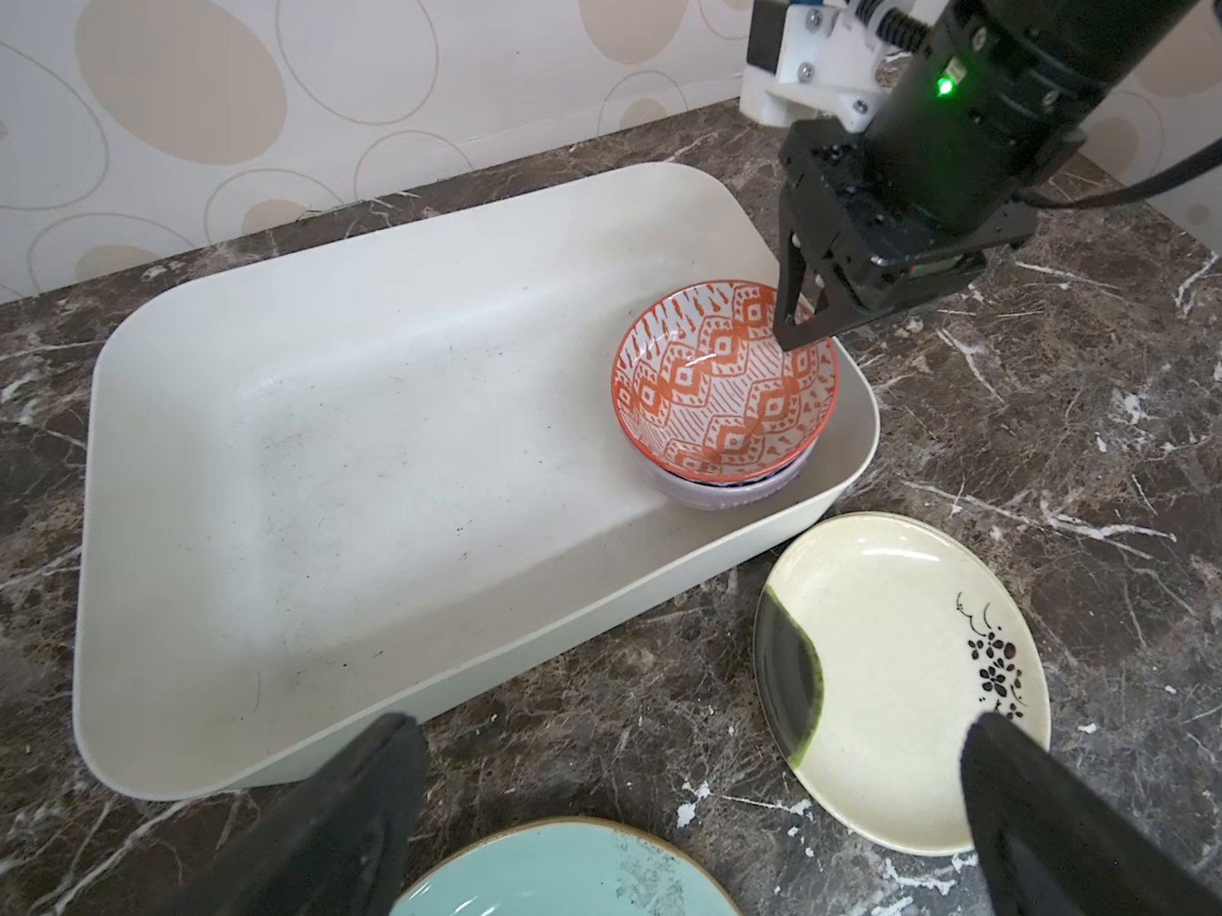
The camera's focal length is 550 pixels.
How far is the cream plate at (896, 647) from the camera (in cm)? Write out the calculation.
Real size ~ 15.1 cm
Opposite edges: (808, 790), (982, 563)
Size in pixels = sqrt((982 - 808)**2 + (790 - 563)**2) = 286 px
Depth = focal length * real size / size in pixels = 550 * 15.1 / 286 = 29.0 cm
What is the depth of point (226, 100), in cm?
38.8
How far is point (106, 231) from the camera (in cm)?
40.5
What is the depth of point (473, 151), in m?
0.496
